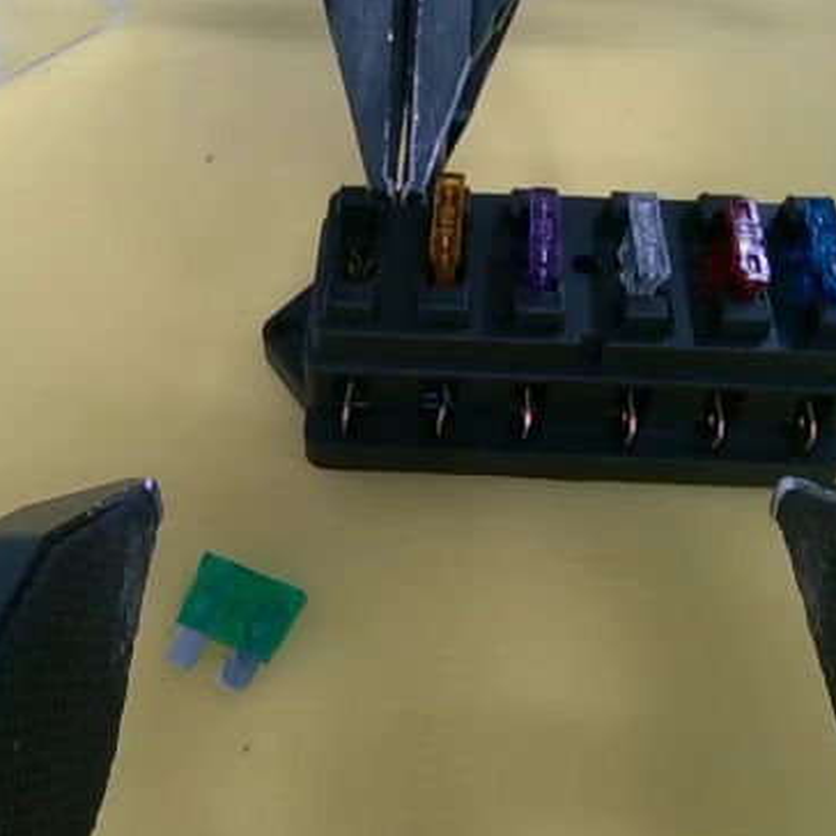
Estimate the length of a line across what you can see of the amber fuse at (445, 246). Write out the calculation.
Real size ≈ 1.9 cm
Edges: (442, 286), (452, 174)
Size in pixels = √((452 − 442)² + (286 − 174)²) = 112 px
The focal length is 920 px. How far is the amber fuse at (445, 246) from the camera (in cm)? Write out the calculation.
Distance = focal length × real size ÷ size in pixels = 920 × 1.9 ÷ 112 = 15.6 cm
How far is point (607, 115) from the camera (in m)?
0.226
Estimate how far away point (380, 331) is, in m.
0.152
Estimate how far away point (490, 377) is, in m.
0.157
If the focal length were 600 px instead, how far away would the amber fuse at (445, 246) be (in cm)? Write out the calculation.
Distance = focal length × real size ÷ size in pixels = 600 × 1.9 ÷ 112 = 10.2 cm
